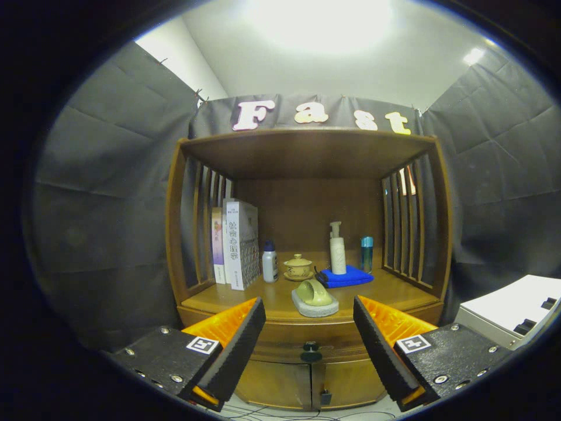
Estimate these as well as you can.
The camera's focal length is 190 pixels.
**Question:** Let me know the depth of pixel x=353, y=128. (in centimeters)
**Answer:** approx. 31.5 centimetres

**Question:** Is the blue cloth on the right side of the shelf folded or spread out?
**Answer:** The blue cloth is folded.

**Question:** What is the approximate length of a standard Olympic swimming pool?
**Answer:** 50 metres.

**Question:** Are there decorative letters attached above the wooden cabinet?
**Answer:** Yes, there are.

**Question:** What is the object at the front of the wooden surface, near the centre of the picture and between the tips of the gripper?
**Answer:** It is a green and grey slipper.

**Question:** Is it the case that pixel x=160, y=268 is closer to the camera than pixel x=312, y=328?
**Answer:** no

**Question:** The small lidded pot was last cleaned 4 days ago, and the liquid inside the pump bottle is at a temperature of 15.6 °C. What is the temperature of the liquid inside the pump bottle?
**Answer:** The liquid inside the pump bottle is at 15.6 °C.

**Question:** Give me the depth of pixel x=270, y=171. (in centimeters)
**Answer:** approx. 57.2 centimetres

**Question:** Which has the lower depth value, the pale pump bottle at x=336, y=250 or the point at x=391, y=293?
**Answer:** the point at x=391, y=293

